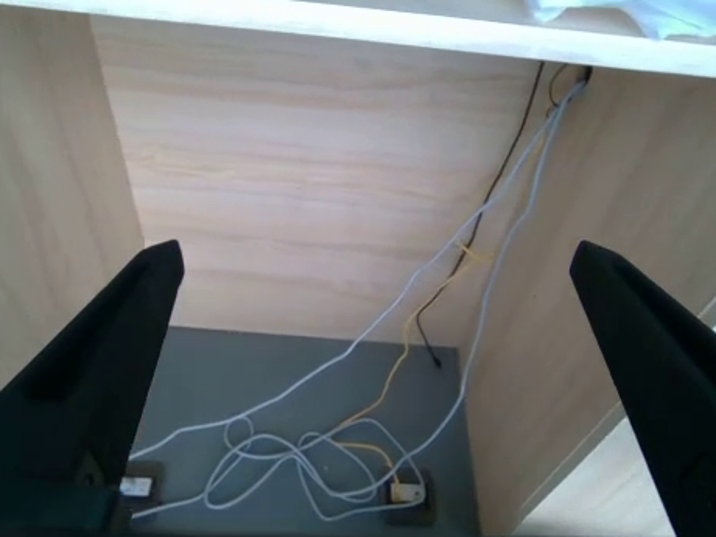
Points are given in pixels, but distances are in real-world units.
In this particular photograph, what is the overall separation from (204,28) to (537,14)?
60.7 centimetres

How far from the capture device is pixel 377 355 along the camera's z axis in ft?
3.944

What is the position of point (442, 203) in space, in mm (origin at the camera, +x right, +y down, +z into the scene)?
(153, -116, 964)

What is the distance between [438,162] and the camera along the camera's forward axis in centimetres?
90.5

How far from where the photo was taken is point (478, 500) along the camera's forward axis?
3.353 feet

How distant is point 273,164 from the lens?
0.912 meters

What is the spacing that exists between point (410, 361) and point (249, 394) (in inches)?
14.36

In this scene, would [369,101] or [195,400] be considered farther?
[195,400]

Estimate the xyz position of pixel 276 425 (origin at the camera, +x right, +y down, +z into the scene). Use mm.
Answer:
(-170, 327, 1078)

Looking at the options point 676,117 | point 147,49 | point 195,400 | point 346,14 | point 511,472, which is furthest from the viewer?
point 195,400

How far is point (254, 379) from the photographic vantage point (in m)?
1.138

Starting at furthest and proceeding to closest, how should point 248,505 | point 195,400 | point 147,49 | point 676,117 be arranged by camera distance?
point 195,400 > point 248,505 > point 147,49 > point 676,117

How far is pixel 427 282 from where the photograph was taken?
1.097 m

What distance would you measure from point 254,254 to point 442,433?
1.770 feet

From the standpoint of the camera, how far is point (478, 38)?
11.81 inches

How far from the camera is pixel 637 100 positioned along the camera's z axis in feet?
2.089

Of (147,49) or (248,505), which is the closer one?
(147,49)

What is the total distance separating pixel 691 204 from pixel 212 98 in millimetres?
667

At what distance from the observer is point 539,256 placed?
85.0 centimetres

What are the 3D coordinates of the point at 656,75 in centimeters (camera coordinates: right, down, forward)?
(33.4, -21.6, 60.5)

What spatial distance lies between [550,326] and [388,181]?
362 millimetres

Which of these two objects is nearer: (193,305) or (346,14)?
(346,14)

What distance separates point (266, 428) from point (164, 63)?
0.707 metres
